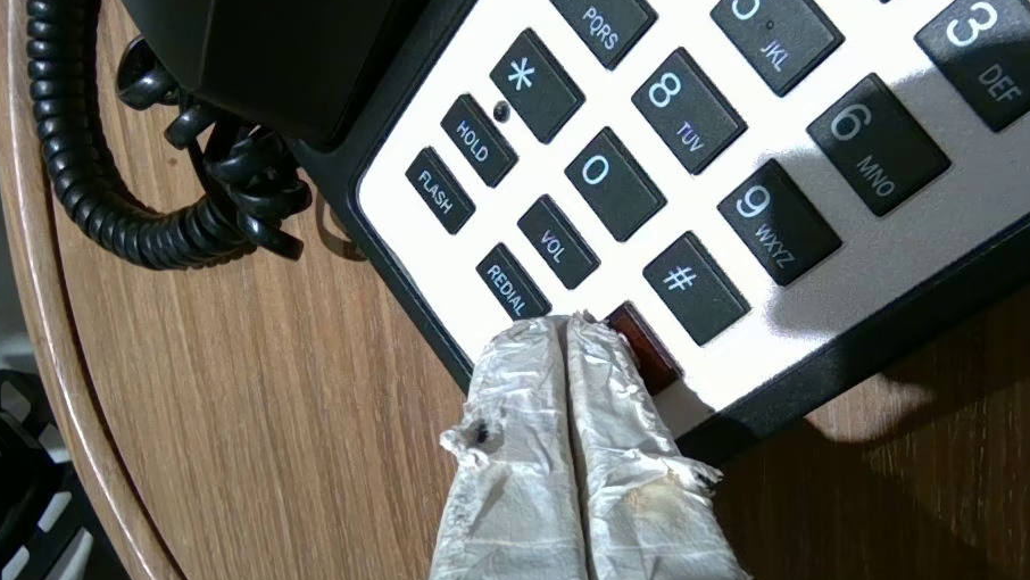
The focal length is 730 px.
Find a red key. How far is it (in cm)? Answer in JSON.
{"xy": [647, 344], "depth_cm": 12.0}
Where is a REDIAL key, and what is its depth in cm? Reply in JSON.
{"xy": [511, 284], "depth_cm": 13.2}
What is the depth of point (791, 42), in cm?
9.3
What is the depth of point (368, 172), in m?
0.144
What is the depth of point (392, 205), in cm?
14.2
